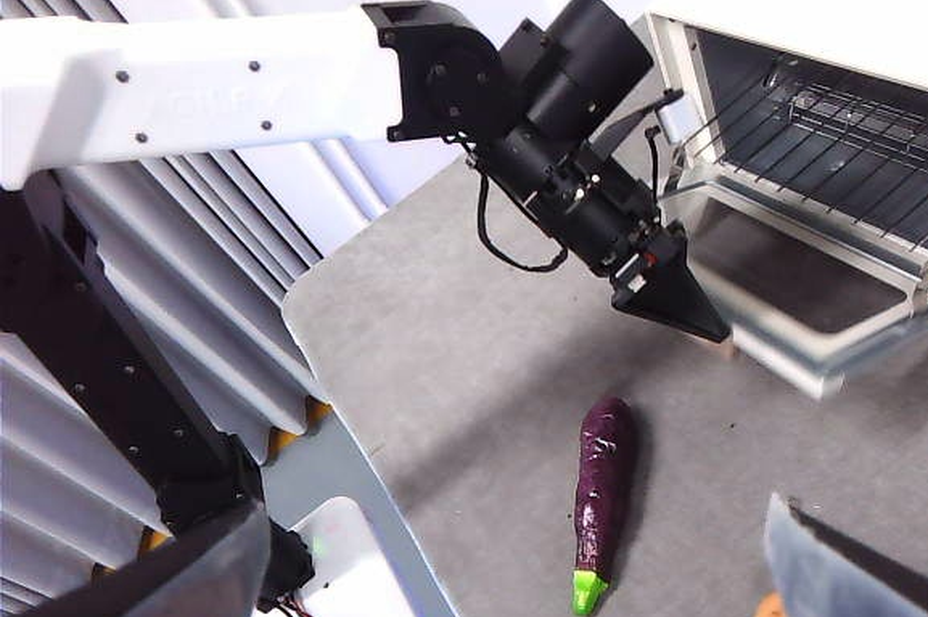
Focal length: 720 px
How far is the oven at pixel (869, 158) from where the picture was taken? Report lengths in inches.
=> 24.3 inches
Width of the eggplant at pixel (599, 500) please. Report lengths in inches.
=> 1.7 inches
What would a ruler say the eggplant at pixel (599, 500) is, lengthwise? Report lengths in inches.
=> 6.3 inches
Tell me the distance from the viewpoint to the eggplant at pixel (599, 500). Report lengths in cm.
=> 52.7 centimetres
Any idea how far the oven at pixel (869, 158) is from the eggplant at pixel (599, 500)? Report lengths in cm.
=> 37.6 centimetres
